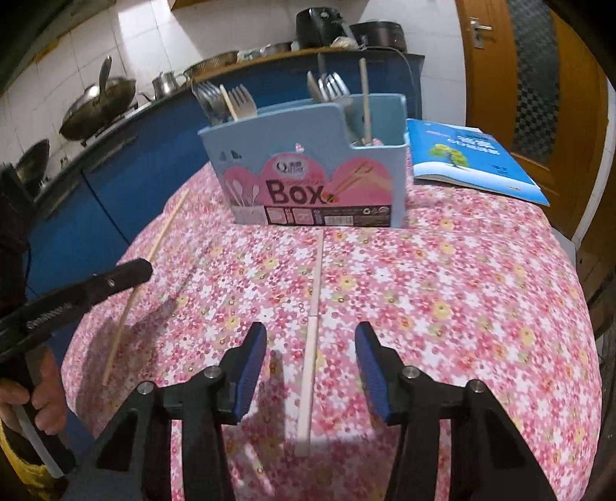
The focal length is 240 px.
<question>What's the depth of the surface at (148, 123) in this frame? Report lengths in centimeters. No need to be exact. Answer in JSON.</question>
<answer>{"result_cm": 41}</answer>
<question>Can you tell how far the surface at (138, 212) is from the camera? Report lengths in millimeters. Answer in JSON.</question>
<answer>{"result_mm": 512}</answer>
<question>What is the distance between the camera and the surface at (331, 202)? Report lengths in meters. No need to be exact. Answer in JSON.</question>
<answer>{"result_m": 0.20}</answer>
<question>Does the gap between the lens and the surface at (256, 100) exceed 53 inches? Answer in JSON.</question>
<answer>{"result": false}</answer>
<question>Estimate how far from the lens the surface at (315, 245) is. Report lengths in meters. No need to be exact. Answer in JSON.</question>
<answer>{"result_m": 0.20}</answer>
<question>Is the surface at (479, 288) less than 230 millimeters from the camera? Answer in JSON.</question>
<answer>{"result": true}</answer>
